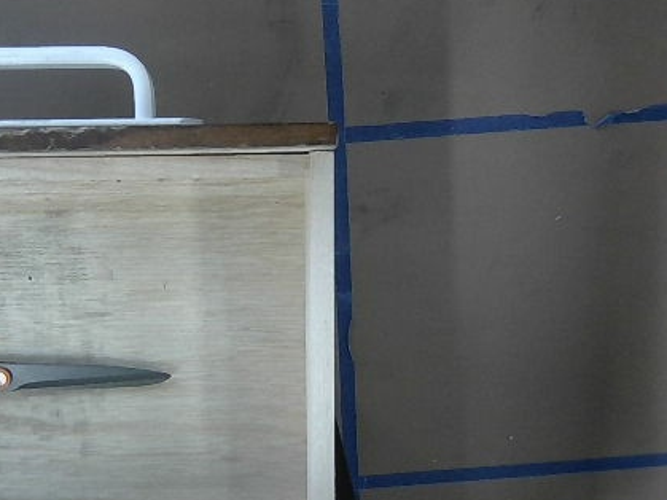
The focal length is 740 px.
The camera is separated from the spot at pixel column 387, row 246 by 480mm.
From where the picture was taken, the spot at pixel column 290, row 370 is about 364mm away.
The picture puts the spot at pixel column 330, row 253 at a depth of 323mm.
